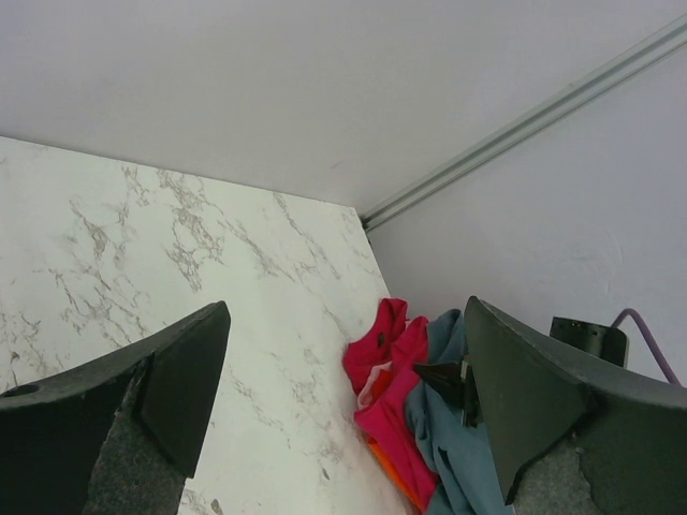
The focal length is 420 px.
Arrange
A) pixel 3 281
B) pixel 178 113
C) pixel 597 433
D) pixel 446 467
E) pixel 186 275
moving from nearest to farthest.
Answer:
pixel 597 433 < pixel 3 281 < pixel 178 113 < pixel 186 275 < pixel 446 467

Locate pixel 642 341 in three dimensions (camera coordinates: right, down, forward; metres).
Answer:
(0.402, 0.114, 0.571)

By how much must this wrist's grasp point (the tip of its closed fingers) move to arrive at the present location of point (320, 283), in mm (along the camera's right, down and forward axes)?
(-37, 14, 410)

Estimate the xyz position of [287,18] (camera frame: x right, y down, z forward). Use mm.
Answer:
(-48, -184, 320)

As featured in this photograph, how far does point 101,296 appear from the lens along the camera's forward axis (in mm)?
326

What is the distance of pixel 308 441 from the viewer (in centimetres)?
42.4

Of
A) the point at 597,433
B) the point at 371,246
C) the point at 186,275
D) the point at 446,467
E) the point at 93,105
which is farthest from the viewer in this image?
the point at 371,246

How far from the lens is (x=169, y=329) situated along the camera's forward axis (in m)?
0.114

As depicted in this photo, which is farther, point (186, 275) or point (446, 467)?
point (446, 467)

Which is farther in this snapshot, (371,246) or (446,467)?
(371,246)

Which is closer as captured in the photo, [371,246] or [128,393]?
[128,393]

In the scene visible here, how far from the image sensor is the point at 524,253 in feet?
2.151

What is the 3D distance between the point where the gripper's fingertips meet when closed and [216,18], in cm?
25.9

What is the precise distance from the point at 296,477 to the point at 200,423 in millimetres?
316

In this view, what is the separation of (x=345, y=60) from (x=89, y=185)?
0.252 metres

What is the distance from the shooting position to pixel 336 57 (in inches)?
14.92

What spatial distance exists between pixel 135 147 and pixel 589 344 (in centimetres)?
46.7

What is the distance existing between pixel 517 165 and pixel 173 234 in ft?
1.696

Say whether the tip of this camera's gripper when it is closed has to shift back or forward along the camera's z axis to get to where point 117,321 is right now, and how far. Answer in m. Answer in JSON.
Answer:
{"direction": "forward", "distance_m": 0.179}

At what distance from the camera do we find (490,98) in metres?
0.553

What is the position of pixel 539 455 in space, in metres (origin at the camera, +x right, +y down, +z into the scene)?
(0.041, 0.043, 0.091)

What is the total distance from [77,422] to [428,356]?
527 millimetres

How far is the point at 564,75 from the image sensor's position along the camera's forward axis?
0.567m

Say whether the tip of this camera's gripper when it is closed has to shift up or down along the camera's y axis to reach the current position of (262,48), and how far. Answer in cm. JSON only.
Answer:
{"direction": "up", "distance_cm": 18.9}

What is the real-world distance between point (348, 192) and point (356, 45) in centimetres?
30.6

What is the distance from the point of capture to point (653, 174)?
1.853ft

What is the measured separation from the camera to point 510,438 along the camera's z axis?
0.108 m
